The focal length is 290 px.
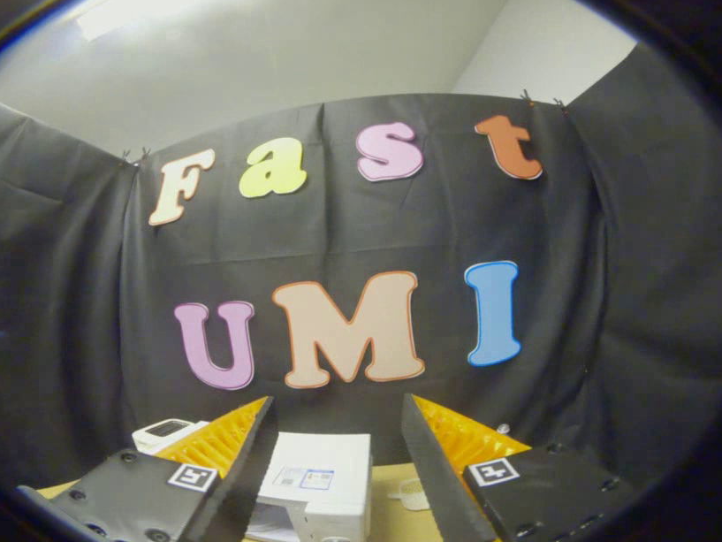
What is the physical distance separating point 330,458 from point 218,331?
0.53 meters

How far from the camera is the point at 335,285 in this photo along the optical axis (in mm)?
727

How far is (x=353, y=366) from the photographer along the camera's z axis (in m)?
0.69

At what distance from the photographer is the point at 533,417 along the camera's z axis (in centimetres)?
65.5

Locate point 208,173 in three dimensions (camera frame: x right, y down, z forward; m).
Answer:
(-0.524, -0.392, 0.835)

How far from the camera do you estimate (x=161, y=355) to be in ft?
2.46

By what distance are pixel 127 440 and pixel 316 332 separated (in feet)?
2.80

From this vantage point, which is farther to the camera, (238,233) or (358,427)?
(238,233)

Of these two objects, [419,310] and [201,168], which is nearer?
[419,310]

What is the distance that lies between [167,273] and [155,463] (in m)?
0.94

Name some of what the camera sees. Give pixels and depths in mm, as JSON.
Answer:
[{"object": "microwave oven", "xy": [318, 494], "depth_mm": 288}]

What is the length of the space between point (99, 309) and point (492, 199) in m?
1.37

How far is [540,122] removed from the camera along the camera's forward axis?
0.72 metres

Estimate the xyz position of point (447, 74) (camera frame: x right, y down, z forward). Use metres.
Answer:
(0.704, -1.703, 1.608)

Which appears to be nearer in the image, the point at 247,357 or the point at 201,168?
the point at 247,357

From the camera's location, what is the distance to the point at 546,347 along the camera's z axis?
0.67 meters

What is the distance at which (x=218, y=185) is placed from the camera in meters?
0.82

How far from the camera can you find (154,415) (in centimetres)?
71.5
